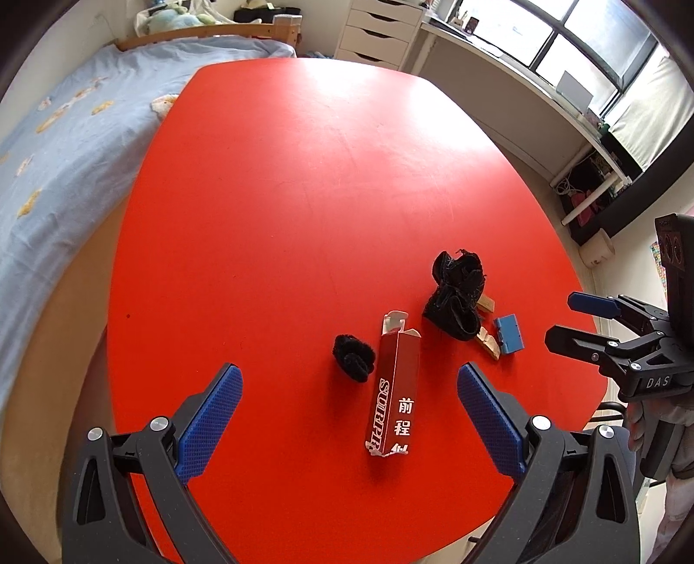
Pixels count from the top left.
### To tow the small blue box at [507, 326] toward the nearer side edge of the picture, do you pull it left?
no

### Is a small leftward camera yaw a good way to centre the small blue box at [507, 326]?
no

